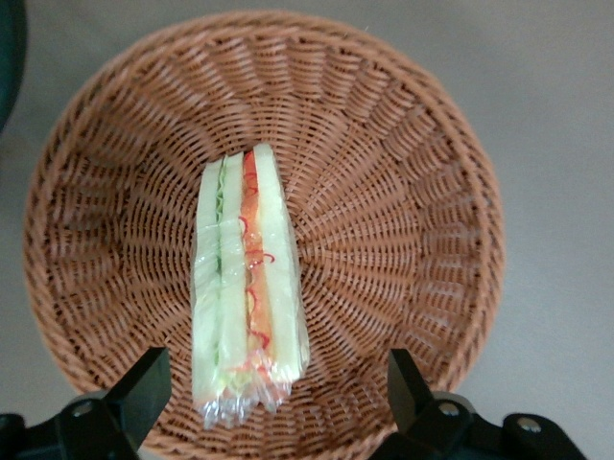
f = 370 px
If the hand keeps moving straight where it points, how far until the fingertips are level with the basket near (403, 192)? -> 11.3 cm or so.
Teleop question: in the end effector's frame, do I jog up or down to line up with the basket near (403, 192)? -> The gripper should go up.
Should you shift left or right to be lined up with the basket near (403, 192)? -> I'm going with right.
